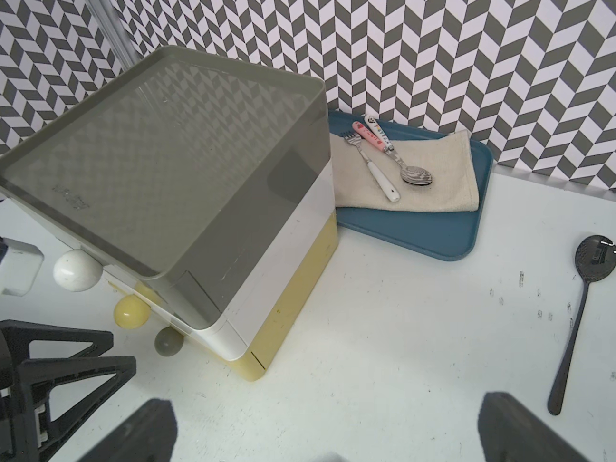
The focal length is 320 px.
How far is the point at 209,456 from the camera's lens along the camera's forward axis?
0.317 metres

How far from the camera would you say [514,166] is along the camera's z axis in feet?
1.623

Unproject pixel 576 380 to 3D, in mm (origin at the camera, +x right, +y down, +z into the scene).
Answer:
(272, 141, 329)

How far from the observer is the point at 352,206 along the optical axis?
0.465 metres

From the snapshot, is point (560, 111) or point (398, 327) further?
point (560, 111)

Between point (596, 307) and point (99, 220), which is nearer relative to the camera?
point (99, 220)

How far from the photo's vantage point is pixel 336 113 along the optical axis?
0.565m

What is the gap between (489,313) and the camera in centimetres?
37.4

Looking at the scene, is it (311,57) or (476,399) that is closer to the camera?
(476,399)

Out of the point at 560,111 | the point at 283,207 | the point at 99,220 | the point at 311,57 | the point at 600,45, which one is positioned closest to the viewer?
the point at 99,220

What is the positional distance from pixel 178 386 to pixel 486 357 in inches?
13.24

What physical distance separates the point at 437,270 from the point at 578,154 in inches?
9.98

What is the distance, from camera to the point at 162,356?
0.373 meters

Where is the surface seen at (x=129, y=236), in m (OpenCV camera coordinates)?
(-0.111, 0.003, 0.198)

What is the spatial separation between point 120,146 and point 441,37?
39.8cm

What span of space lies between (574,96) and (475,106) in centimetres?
11.0

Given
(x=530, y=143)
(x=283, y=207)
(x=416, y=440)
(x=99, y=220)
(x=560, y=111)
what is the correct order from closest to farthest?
(x=99, y=220)
(x=283, y=207)
(x=416, y=440)
(x=560, y=111)
(x=530, y=143)

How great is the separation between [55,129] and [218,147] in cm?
15.0

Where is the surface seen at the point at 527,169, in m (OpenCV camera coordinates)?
(0.335, -0.089, 0.489)

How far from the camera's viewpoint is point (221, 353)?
0.278 metres

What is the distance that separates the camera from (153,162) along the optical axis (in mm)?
234

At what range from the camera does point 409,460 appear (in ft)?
0.996

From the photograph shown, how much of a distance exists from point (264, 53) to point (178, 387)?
487mm
